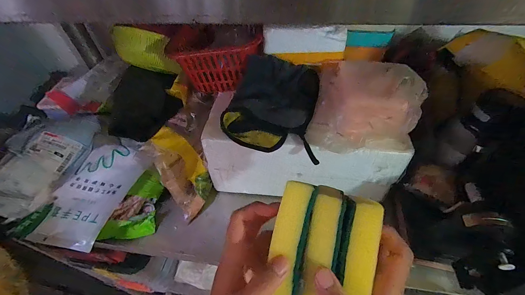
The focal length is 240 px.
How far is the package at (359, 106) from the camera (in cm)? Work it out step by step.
Edges: (315, 106), (421, 106)
Real size: about 16.8 cm
Size in pixels = 421 - 315 = 106 px
Distance from the camera = focal length * real size / size in pixels = 240 * 16.8 / 106 = 38.0 cm
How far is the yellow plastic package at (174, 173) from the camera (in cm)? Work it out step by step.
Edges: (157, 131), (205, 204)
Real size: about 16.9 cm
Size in pixels = sqrt((205 - 157)^2 + (204 - 131)^2) = 87 px
Distance from the camera = focal length * real size / size in pixels = 240 * 16.9 / 87 = 46.6 cm
